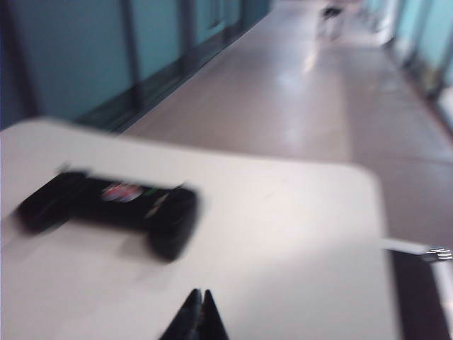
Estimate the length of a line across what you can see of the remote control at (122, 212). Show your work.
True size ≈ 21.4 cm
Opposite edges: (32, 194), (194, 227)
Apparent size = √((194 - 32)² + (227 - 194)²) = 165 px
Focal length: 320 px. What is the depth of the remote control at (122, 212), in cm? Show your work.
Depth = focal length · true size / apparent size = 320 · 21.4 / 165 = 41.5 cm
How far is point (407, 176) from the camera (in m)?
1.91
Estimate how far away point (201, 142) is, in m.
2.23
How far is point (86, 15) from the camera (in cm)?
182.0
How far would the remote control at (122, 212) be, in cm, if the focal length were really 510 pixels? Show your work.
Depth = focal length · true size / apparent size = 510 · 21.4 / 165 = 66.1 cm
